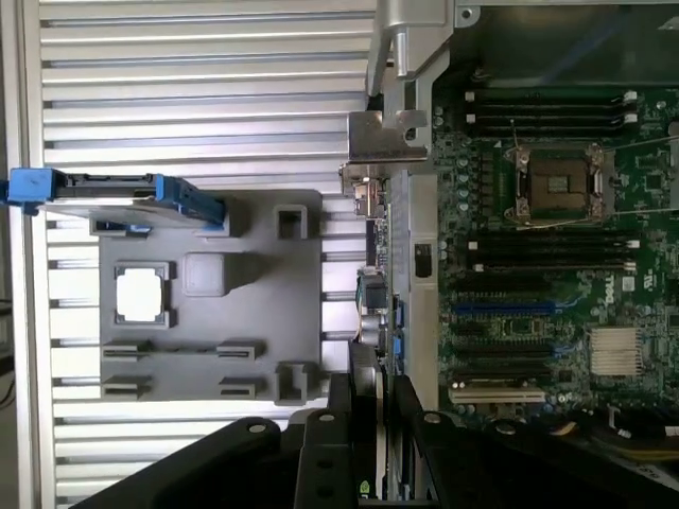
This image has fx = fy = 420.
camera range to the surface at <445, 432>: 10 centimetres
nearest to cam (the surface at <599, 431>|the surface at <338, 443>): the surface at <338, 443>
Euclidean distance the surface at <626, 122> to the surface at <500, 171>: 12 centimetres
